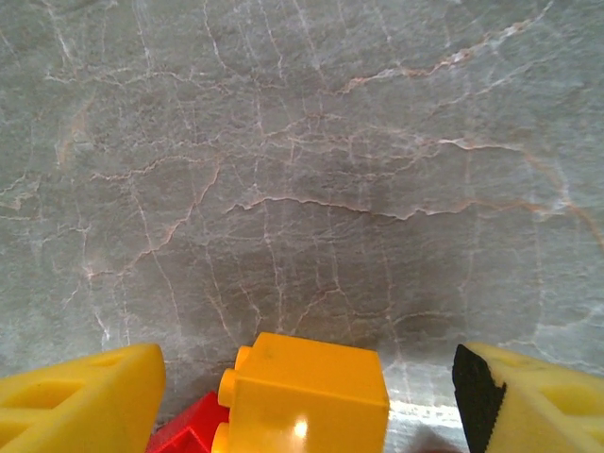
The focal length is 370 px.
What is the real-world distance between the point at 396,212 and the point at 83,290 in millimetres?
110

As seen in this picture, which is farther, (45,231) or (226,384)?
(45,231)

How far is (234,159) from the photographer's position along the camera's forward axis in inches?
4.70

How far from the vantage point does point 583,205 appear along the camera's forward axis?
0.357 ft

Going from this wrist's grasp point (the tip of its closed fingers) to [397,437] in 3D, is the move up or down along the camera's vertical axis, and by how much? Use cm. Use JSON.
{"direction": "down", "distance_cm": 3.4}

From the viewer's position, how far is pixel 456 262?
11.4 centimetres

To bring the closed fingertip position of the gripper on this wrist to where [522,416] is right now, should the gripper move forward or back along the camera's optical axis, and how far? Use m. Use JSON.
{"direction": "back", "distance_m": 0.029}

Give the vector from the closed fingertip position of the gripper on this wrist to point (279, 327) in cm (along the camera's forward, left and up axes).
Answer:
(2.8, 0.7, 0.2)

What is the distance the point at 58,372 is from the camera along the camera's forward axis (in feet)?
0.252

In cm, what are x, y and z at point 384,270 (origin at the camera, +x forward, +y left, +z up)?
(11.7, -2.7, -1.4)

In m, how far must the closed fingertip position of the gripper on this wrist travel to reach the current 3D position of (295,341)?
0.023

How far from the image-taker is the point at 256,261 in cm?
12.1

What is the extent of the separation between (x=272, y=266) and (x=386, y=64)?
0.236 feet

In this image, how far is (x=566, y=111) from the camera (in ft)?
0.352

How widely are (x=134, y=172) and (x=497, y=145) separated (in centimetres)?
11.5

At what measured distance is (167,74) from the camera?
120mm

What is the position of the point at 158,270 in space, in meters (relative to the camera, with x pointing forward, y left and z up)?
(0.125, 0.047, -0.015)

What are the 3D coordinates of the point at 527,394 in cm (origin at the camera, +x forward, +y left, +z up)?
(6.5, -4.0, -2.9)

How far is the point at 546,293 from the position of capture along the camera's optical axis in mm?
112

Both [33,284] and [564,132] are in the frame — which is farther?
[33,284]

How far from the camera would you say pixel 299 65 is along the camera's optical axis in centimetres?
11.5

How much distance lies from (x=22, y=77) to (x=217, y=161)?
7.5 cm

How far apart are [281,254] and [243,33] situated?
71 millimetres

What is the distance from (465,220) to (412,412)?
0.064 metres
